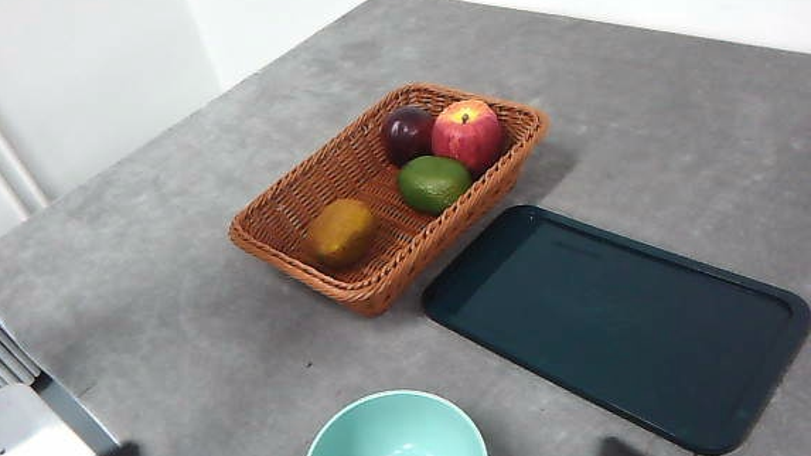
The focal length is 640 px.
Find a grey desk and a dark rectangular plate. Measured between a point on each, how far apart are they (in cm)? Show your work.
Grey desk: at (187, 278), depth ~ 66.4 cm
Dark rectangular plate: at (613, 322), depth ~ 50.9 cm
Gap across the image ~ 38.5 cm
Depth gap = 66.4 - 50.9 = 15.5 cm
Distance = sqrt(gap across the image**2 + depth gap**2) = sqrt(38.5**2 + 15.5**2) = 41.5 cm
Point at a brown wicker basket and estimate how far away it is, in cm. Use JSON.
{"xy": [314, 193], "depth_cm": 65.7}
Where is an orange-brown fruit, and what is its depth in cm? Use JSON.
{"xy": [340, 230], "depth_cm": 58.8}
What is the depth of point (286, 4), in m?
1.26
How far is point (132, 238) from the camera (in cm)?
73.2
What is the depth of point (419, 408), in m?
0.46
